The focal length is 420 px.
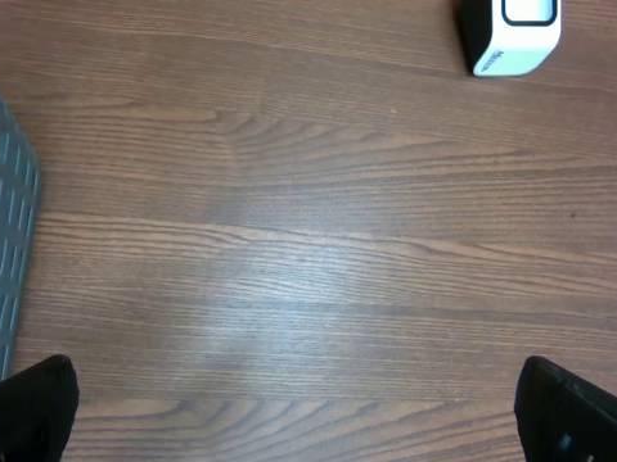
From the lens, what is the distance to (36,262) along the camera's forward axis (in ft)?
1.181

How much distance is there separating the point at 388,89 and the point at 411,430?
36.4 cm

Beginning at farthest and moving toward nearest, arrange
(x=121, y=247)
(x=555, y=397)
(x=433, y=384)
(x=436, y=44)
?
(x=436, y=44)
(x=433, y=384)
(x=121, y=247)
(x=555, y=397)

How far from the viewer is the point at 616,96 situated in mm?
562

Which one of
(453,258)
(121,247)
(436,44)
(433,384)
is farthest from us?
(436,44)

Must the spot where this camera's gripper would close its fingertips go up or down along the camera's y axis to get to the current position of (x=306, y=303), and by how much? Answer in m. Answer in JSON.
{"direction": "down", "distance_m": 0.036}

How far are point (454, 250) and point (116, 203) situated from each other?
1.141 ft

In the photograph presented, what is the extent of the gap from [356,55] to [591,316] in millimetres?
395

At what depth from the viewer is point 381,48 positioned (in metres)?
0.496

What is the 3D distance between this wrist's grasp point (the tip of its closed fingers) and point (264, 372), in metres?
0.305

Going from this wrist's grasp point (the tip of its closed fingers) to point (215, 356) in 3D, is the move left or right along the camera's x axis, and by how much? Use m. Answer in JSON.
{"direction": "left", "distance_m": 0.080}

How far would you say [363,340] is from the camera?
1.344ft

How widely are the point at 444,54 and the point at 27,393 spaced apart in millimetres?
548

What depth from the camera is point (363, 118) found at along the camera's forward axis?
1.534 feet

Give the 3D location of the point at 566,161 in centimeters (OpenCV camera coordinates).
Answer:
(31.3, -8.5, 51.8)

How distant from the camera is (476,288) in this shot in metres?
0.450

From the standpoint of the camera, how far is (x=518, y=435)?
0.086 metres

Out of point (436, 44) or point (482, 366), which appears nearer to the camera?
point (482, 366)

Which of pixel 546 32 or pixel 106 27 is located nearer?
pixel 106 27

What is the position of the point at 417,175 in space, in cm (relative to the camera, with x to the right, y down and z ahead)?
(11.9, -6.2, 46.6)

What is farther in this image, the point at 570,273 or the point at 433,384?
the point at 570,273

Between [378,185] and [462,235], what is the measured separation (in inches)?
4.21

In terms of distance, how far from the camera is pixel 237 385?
0.374 meters

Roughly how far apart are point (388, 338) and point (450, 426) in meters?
0.103

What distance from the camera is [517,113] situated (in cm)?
51.8

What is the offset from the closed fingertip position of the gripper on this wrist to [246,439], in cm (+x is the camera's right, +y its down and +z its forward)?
(-5.0, 15.1, 27.1)

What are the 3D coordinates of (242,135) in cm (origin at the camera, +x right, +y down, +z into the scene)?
(-6.9, -9.9, 43.0)
